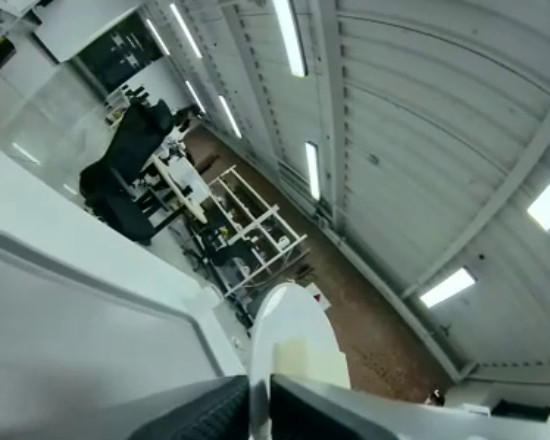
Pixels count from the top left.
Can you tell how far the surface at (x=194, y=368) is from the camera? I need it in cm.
26.4
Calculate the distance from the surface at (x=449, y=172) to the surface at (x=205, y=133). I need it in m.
4.932
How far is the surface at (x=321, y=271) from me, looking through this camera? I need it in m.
3.974
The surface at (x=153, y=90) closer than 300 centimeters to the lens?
no
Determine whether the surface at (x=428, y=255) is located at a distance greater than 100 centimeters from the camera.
yes
